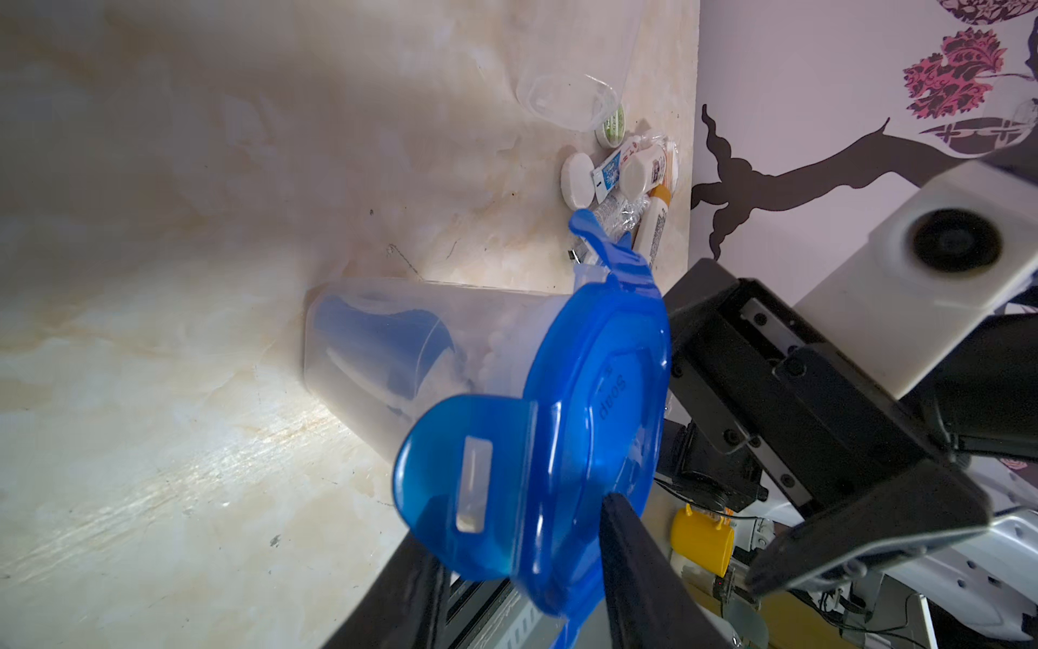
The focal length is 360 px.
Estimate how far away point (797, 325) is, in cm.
17.5
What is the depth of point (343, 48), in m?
0.168
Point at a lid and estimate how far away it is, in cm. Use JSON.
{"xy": [506, 471], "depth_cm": 7.0}
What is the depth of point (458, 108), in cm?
22.0
